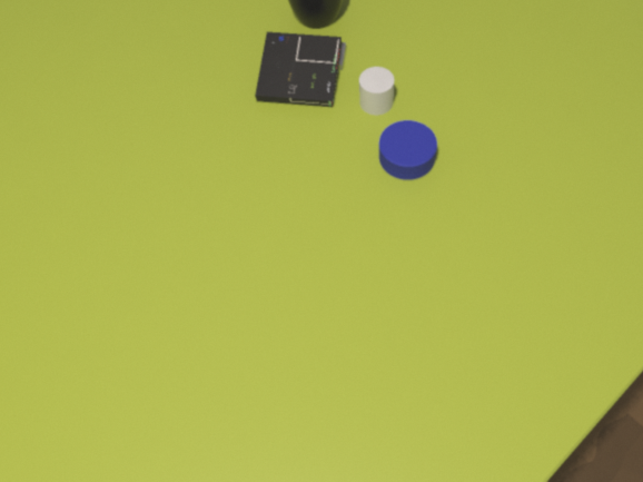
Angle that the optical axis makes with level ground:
60 degrees
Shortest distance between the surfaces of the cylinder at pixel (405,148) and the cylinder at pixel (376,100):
3.0 cm
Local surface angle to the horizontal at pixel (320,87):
9 degrees
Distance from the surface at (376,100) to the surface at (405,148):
6.3 cm
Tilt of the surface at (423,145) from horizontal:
0 degrees
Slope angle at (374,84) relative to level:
0 degrees
